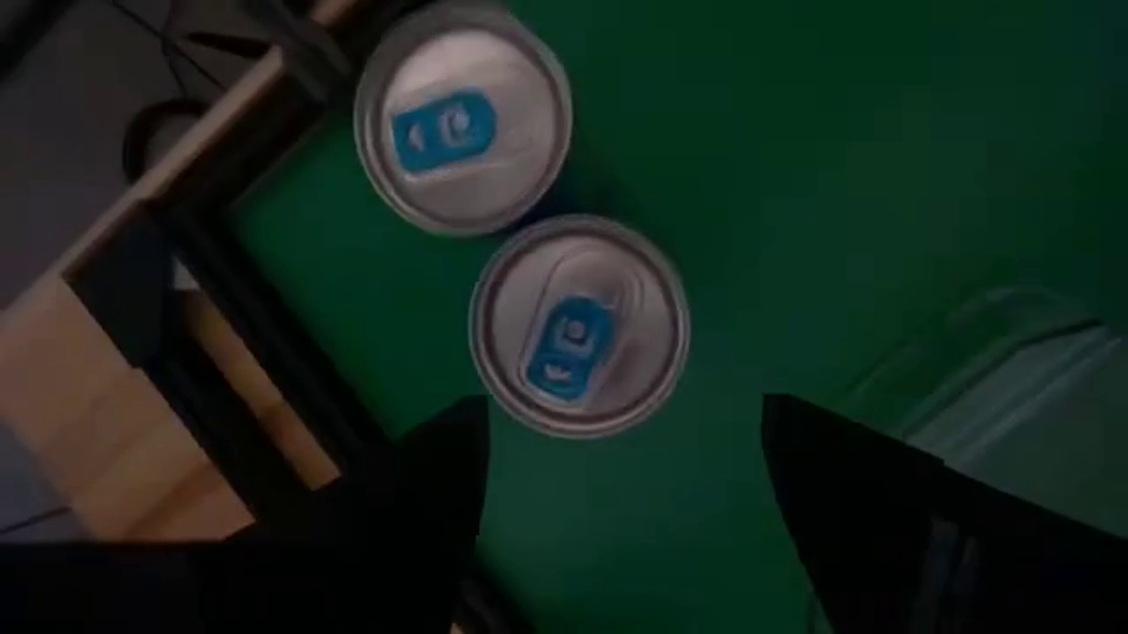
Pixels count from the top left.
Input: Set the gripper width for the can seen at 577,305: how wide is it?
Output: 2.0 inches
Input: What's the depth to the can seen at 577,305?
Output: 5.1 inches
